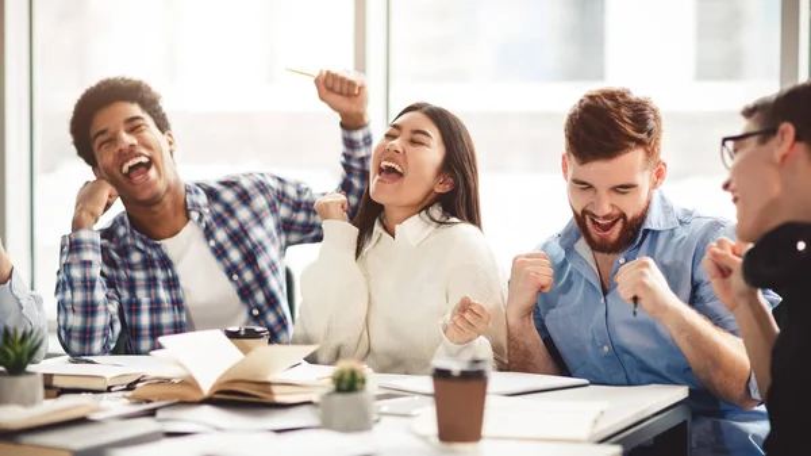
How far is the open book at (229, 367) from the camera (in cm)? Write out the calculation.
Opposite edges: (140, 385), (325, 390)
True span ≈ 29.1 cm
Apparent span = √((325 - 140)² + (390 - 385)²) = 185 px
Focal length ≈ 1760 px
Depth = focal length · true span / apparent span = 1760 · 29.1 / 185 = 276.8 cm
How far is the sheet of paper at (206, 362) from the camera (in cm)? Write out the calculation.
Opposite edges: (159, 337), (210, 390)
True span ≈ 11.8 cm
Apparent span = √((210 - 159)² + (390 - 337)²) = 74 px
Depth = focal length · true span / apparent span = 1760 · 11.8 / 74 = 280.6 cm
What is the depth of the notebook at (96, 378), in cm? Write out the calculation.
Opposite edges: (38, 372), (143, 375)
True span ≈ 17.5 cm
Apparent span = √((143 - 38)² + (375 - 372)²) = 105 px
Depth = focal length · true span / apparent span = 1760 · 17.5 / 105 = 293.3 cm
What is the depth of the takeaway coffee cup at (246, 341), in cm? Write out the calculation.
Opposite edges: (225, 335), (269, 332)
True span ≈ 7.6 cm
Apparent span = √((269 - 225)² + (335 - 332)²) = 44 px
Depth = focal length · true span / apparent span = 1760 · 7.6 / 44 = 304.0 cm
